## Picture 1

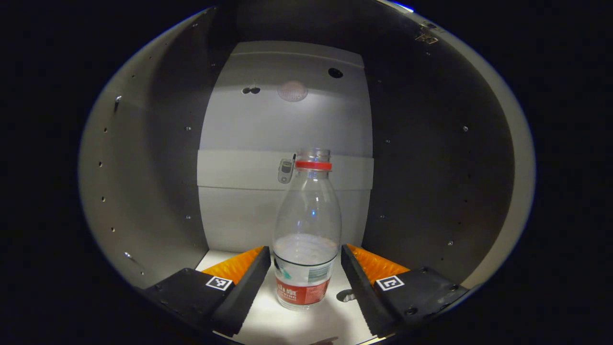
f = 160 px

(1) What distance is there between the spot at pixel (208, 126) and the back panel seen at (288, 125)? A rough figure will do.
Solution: About 16 cm, straight-line.
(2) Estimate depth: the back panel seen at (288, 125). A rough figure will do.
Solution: I'd say 27 cm.
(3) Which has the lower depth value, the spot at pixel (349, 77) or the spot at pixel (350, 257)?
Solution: It's the spot at pixel (350, 257).
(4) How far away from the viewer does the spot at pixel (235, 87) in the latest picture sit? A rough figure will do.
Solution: That's 24 cm.
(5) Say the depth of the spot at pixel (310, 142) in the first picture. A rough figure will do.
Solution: That's 28 cm.
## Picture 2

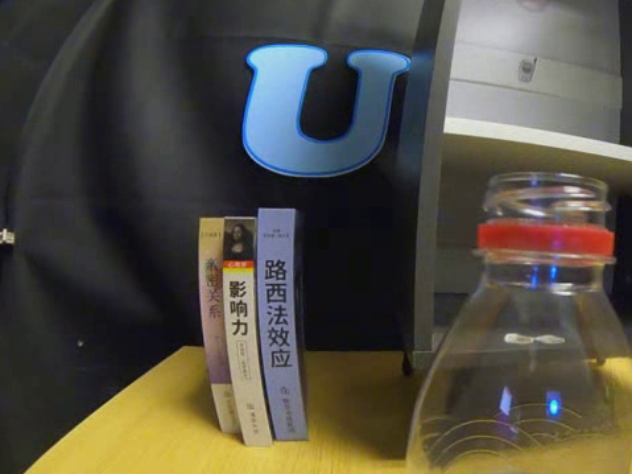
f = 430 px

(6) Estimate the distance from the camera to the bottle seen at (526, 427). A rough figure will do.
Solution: I'd say 7 cm.
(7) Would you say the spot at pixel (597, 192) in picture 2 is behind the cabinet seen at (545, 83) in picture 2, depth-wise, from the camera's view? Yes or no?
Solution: no
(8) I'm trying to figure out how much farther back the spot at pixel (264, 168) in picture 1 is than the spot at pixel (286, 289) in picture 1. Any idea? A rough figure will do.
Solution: Roughly 14 cm farther from the camera.
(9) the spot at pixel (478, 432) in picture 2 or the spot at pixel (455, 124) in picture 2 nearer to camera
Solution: It looks like the spot at pixel (478, 432) in picture 2 is nearer.
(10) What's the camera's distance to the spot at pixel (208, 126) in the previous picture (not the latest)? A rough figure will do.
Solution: 24 cm.
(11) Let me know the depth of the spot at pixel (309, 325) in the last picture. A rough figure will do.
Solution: Roughly 77 cm from the viewpoint.
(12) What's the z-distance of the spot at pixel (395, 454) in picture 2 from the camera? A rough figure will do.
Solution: Around 37 cm.
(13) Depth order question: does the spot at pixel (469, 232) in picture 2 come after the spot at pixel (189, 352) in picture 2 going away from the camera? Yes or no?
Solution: no
